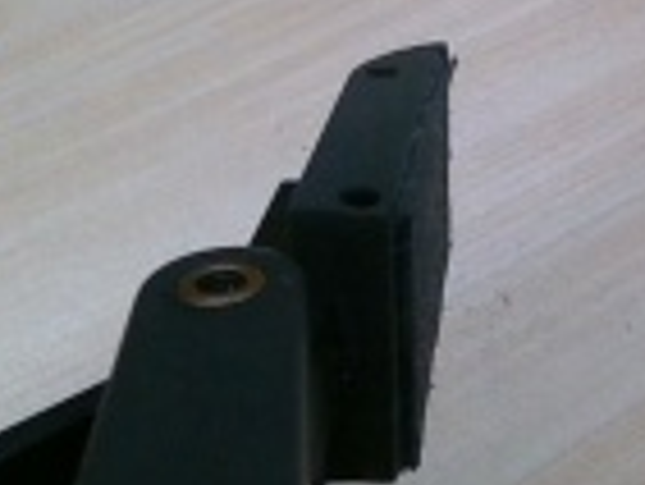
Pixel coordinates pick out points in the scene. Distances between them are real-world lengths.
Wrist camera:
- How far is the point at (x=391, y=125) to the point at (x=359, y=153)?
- About 0.6cm.
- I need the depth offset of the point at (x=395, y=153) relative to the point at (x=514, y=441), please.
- About -7.2cm.
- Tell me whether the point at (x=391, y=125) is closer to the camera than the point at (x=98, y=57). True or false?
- True.
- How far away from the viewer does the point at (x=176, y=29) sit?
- About 20.2cm.
